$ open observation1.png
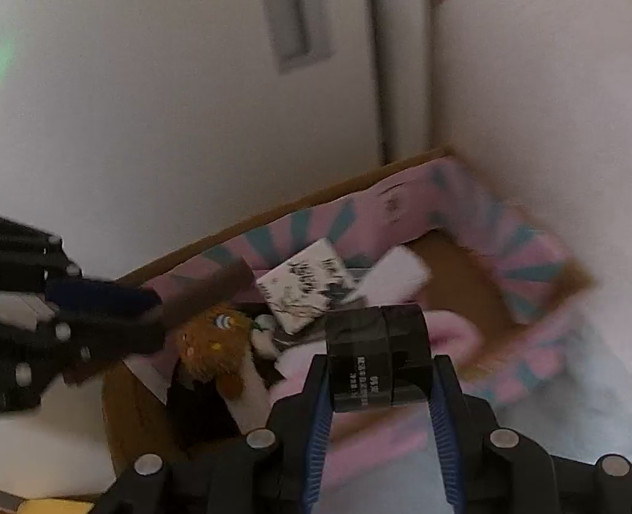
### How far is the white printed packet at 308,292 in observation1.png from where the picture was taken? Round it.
0.29 meters

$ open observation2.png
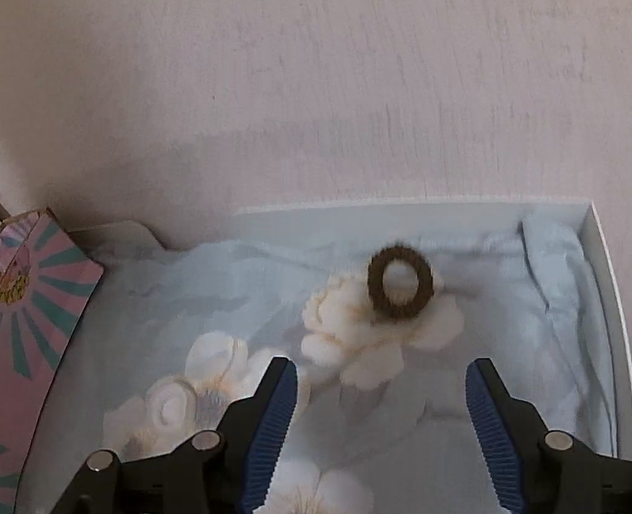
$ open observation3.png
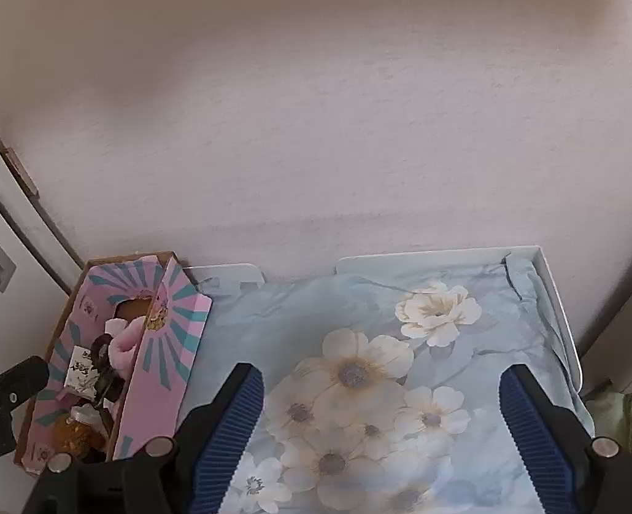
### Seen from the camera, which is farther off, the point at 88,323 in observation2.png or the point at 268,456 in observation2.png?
The point at 88,323 in observation2.png

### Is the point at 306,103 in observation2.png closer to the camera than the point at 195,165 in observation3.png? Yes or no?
Yes

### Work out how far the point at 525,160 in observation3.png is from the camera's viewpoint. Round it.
0.32 meters

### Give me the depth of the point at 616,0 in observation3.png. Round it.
0.18 meters

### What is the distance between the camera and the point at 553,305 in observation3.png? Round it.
0.41 meters

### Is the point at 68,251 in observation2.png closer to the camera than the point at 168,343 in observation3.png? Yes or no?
Yes

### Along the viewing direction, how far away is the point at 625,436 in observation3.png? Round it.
0.38 meters

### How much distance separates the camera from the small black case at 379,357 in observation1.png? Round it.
0.11 meters

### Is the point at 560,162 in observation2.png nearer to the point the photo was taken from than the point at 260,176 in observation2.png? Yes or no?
Yes

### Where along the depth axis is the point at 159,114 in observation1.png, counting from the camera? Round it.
0.27 meters

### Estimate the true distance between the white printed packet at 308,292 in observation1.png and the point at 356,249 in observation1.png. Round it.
0.06 meters

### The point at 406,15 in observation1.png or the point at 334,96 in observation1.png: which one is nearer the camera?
The point at 406,15 in observation1.png

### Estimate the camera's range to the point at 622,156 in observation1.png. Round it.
0.17 meters

